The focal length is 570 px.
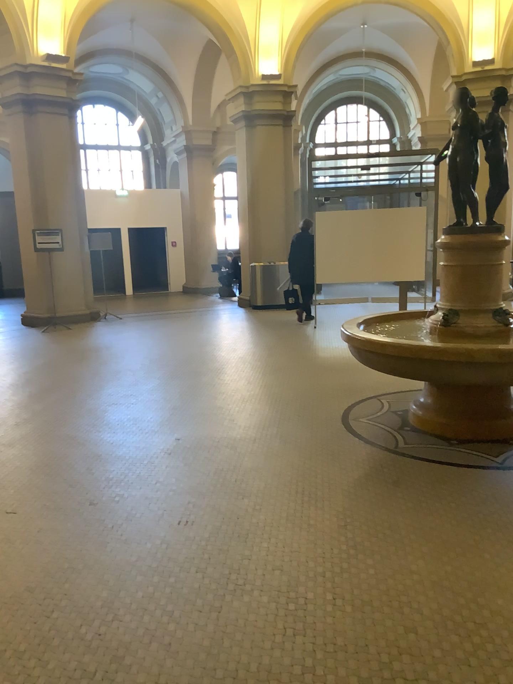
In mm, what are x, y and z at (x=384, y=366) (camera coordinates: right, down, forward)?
(923, 225, 4039)

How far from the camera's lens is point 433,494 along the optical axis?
333 centimetres

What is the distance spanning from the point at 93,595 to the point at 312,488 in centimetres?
146

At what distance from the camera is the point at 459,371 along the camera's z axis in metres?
3.68

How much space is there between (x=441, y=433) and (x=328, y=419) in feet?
3.01

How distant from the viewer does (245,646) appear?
7.02 ft

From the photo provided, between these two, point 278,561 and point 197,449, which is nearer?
point 278,561

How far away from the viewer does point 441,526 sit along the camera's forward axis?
296 centimetres

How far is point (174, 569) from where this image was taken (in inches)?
104

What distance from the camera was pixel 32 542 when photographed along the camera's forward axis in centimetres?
292

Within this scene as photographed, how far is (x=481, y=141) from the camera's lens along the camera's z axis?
14.4 feet

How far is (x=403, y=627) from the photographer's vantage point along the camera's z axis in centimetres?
220

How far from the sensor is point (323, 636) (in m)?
2.18

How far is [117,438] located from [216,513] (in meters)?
1.51

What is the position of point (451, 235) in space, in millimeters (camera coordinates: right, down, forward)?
(1483, -751, 4281)

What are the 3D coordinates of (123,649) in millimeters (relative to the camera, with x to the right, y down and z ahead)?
(-501, 1190, 2141)

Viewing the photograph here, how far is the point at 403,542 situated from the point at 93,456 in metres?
2.27

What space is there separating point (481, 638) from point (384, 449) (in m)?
1.92

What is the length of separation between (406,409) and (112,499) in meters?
2.65
